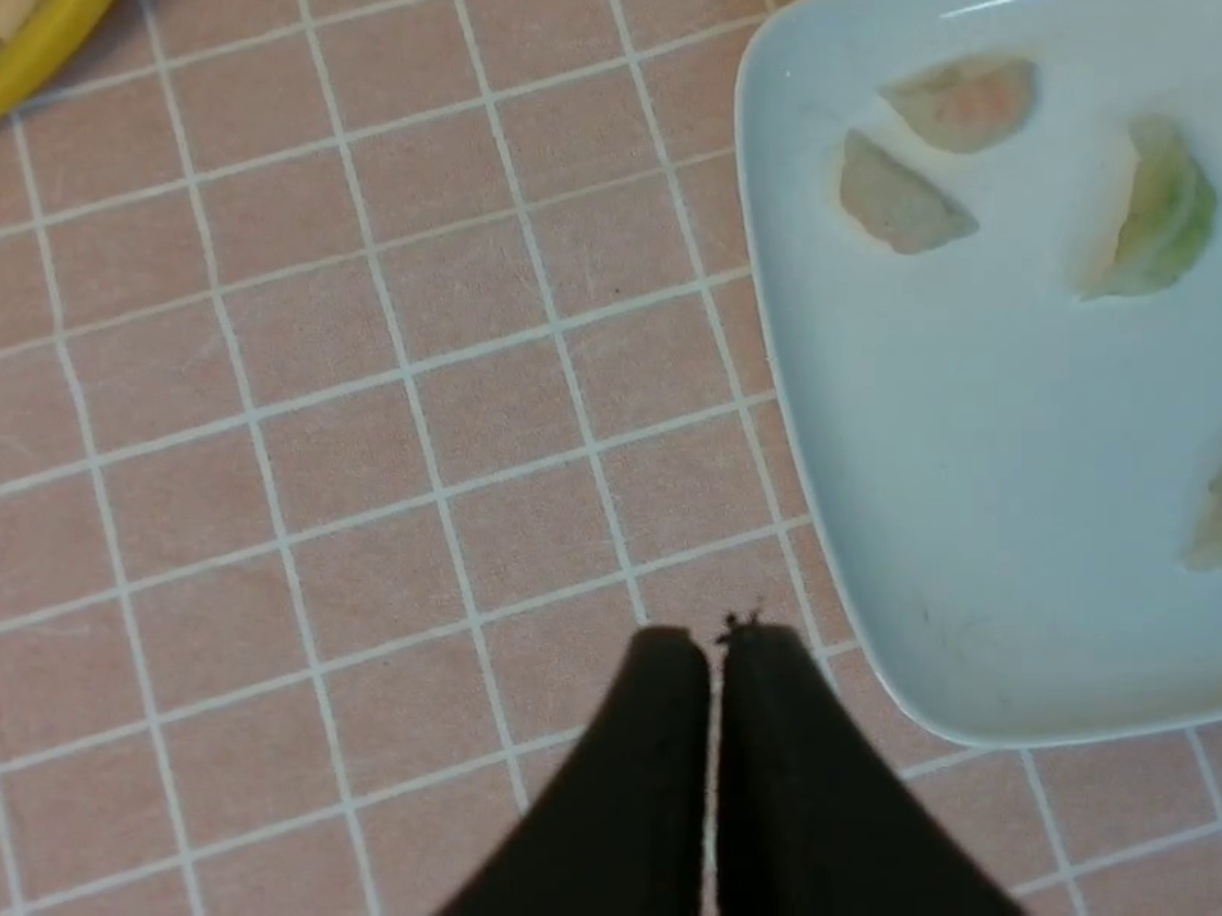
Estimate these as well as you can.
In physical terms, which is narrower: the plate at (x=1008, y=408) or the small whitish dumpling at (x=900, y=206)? The small whitish dumpling.
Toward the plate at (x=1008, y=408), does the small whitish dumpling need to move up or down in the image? Down.
